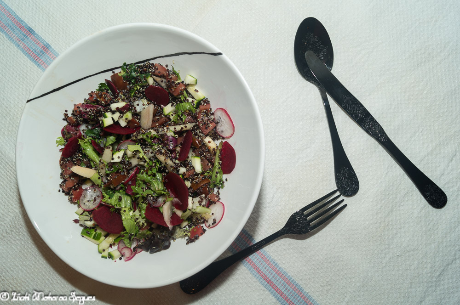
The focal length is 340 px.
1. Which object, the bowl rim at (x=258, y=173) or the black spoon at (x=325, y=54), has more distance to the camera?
the black spoon
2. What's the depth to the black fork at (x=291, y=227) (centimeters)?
38.6 centimeters
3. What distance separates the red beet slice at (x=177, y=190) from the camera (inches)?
12.9 inches
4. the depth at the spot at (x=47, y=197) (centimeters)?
34.1 centimeters
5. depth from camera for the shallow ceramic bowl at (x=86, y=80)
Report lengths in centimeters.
34.9 centimeters
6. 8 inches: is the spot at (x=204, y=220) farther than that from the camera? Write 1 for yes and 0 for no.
1
